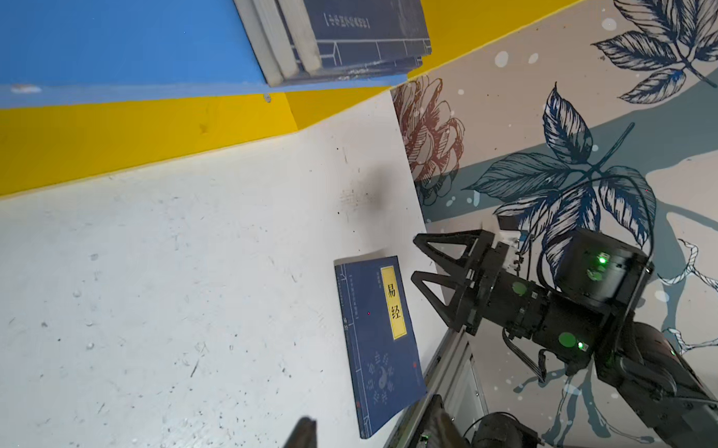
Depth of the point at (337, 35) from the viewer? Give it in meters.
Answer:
About 0.158 m
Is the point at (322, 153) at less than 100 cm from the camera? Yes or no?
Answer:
Yes
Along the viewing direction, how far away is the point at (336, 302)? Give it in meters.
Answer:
About 0.399 m
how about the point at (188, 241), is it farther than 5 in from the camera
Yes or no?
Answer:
Yes
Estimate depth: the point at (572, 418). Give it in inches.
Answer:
About 26.5 in
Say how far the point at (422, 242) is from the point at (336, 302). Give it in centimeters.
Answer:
About 11.9 cm
